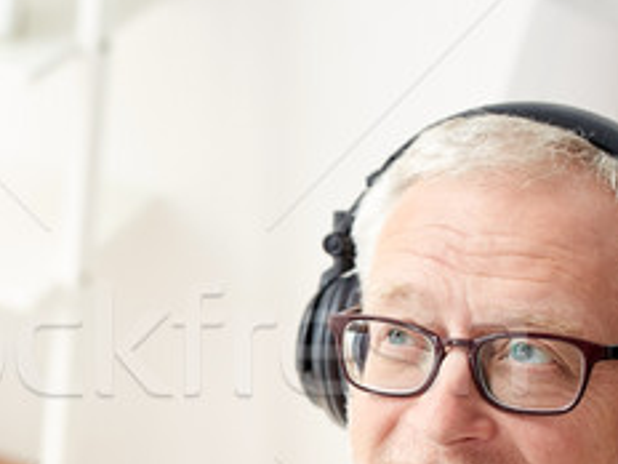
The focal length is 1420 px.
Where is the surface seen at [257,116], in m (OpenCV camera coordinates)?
(-0.07, -0.15, 1.86)

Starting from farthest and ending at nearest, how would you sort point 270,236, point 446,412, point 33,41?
point 270,236
point 33,41
point 446,412

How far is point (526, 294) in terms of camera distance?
35.3 inches

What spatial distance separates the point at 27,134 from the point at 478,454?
1.15 meters

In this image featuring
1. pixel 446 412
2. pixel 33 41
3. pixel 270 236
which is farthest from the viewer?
pixel 270 236

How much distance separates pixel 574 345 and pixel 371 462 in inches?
5.8

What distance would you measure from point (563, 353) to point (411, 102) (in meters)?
0.92

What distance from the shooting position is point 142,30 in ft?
6.13

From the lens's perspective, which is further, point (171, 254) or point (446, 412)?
point (171, 254)

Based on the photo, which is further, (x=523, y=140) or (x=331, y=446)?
(x=331, y=446)

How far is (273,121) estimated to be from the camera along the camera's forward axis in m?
1.86

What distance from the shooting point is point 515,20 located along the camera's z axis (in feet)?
5.69

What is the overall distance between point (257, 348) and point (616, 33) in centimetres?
74

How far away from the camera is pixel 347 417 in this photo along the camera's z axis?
976mm

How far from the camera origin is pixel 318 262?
188 cm

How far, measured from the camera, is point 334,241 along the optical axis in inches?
38.8

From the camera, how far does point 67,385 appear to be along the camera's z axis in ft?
5.82

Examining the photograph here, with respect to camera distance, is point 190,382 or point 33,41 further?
point 190,382

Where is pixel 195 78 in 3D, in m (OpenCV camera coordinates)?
(-0.15, -0.20, 1.87)

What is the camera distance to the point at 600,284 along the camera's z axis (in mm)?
916

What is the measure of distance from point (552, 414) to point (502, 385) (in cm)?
4

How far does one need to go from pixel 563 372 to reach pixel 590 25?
67 cm

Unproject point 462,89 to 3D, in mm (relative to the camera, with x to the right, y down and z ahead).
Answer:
(183, -171, 1768)
